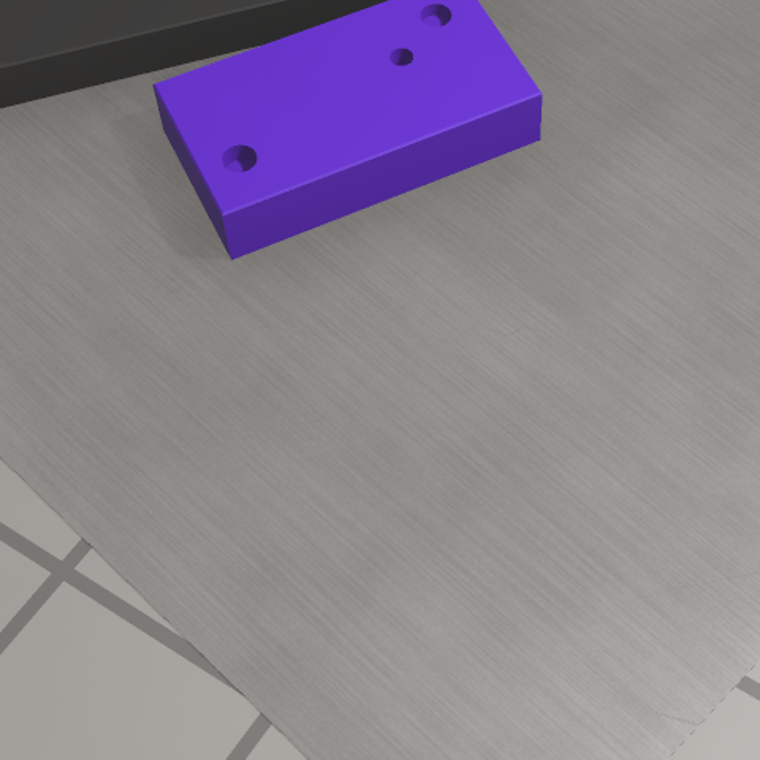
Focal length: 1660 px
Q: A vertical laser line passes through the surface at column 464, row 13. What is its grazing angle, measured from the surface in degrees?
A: 90°
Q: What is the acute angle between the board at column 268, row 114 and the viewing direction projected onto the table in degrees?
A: 70°
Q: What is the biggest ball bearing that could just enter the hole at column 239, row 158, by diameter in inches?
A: 0.3 inches
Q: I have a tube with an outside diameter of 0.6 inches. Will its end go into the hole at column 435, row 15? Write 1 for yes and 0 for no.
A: 0
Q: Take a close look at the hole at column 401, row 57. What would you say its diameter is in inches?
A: 0.2 inches
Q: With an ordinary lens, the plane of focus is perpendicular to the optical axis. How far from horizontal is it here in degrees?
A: 32°
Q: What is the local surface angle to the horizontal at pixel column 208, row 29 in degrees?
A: 90°
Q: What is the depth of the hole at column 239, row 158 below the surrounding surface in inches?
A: 0.2 inches
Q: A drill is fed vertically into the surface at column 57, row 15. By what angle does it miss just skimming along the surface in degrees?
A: 90°
